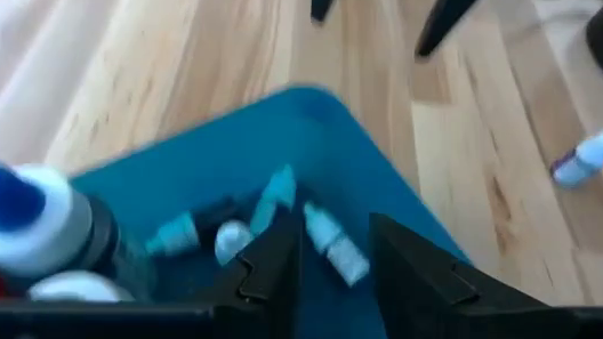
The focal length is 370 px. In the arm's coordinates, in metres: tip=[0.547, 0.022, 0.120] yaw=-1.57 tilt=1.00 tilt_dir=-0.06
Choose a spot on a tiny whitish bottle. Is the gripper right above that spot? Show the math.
Tiny whitish bottle: at (334, 252)
Spot straight below the gripper: (311, 317)
Gap right in the image ≈ 0.009 m
Gap up in the image ≈ 0.025 m
Image right, in the arm's axes = (cos(yaw), sin(yaw)) = (cos(-1.57), sin(-1.57)) = (0.001, -1.000)
Image up, in the arm's axes = (-sin(yaw), cos(yaw)) = (1.000, 0.001)
Move = gap right * image right + gap up * image up = 0.009 * (0.001, -1.000) + 0.025 * (1.000, 0.001) = (0.025, -0.009) m
Target = tip + move = (0.547, 0.022) + (0.025, -0.009) = (0.572, 0.013) m
Length of the move = sqrt(0.025^2 + (-0.009)^2) = 0.027 m
Lined up (within 0.02 m)? 0.027 >= 0.02, so no
